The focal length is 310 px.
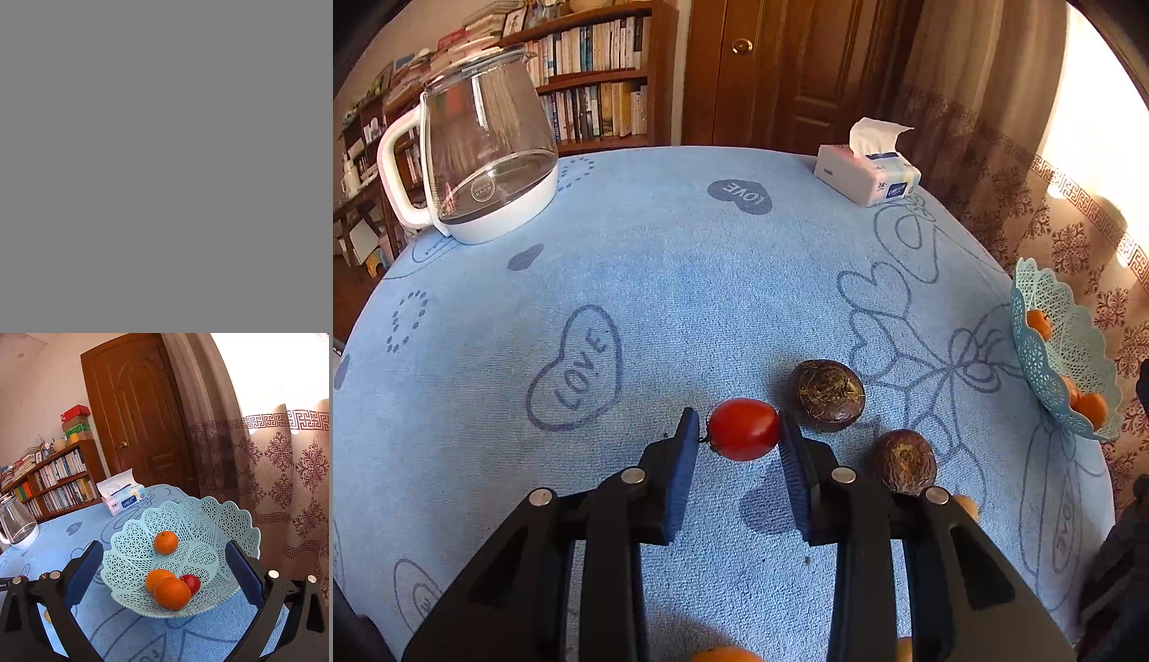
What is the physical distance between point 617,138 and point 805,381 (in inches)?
45.42

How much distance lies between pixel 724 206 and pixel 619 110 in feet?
3.096

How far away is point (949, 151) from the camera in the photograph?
0.642 m

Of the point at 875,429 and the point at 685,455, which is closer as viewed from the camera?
the point at 685,455

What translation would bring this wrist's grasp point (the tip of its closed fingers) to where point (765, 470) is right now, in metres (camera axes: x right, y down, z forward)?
(0.014, 0.031, 0.013)

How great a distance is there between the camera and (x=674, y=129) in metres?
1.053

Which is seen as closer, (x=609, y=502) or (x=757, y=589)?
(x=609, y=502)

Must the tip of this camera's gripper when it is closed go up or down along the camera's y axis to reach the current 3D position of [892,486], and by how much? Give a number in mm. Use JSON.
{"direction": "down", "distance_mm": 36}

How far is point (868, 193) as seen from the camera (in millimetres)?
312

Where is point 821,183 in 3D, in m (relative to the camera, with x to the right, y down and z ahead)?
(0.106, -0.191, 0.350)

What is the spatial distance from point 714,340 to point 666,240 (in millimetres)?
103

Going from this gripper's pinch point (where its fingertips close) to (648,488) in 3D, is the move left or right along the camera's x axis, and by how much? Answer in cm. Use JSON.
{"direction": "left", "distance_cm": 2.4}

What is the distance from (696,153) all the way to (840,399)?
363mm

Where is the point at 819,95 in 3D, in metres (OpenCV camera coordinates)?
(0.311, -0.929, 0.915)

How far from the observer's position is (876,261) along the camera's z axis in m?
0.256

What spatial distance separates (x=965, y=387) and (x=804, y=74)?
4.029ft

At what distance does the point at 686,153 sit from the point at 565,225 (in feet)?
0.664

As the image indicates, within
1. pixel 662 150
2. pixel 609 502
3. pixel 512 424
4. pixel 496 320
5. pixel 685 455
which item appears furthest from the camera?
pixel 662 150

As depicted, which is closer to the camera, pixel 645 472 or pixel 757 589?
pixel 645 472

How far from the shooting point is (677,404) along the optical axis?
0.522 feet

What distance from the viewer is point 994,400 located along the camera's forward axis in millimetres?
180

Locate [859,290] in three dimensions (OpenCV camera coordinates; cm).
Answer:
(9.4, -3.5, 22.9)

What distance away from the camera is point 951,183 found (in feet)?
2.317

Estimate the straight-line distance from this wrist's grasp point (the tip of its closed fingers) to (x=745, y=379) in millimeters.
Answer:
44

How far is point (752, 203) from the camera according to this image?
0.289 m

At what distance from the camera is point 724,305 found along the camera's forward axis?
0.666ft

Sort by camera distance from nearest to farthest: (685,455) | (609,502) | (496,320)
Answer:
(609,502)
(685,455)
(496,320)
